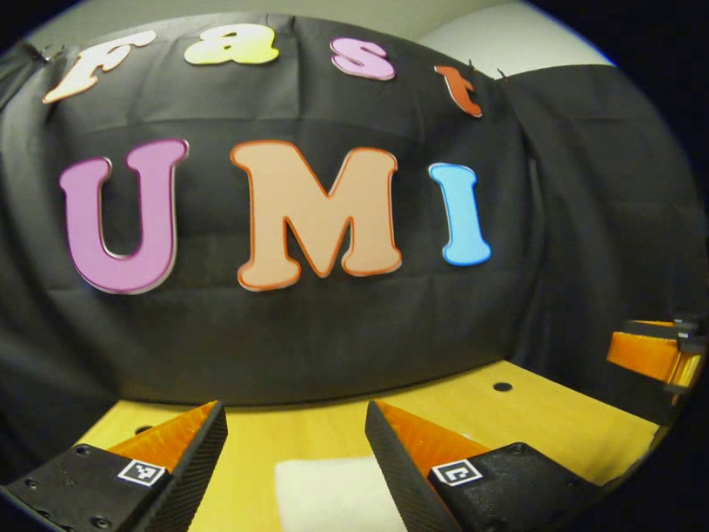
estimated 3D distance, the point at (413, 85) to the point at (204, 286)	29 in
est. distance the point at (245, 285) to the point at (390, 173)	14 in
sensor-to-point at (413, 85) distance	23 in
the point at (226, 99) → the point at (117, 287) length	18 in
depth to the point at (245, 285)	18 in
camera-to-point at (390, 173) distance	21 in
